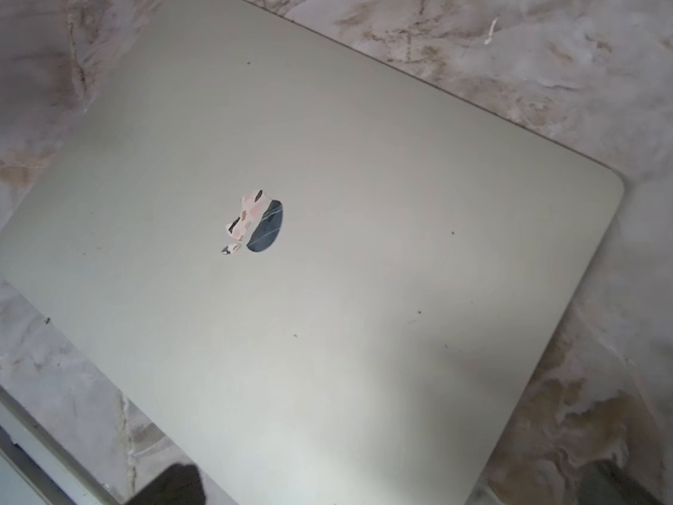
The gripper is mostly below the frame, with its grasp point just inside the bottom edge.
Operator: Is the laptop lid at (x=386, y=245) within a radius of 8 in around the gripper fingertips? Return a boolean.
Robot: True
